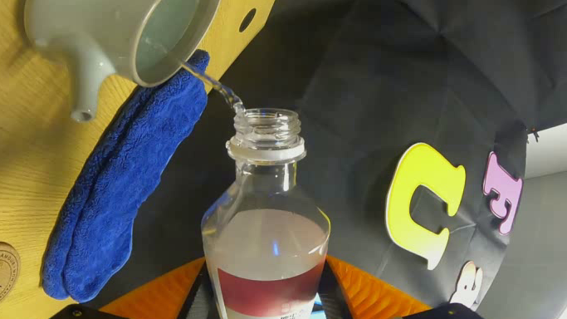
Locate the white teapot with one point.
x=117, y=10

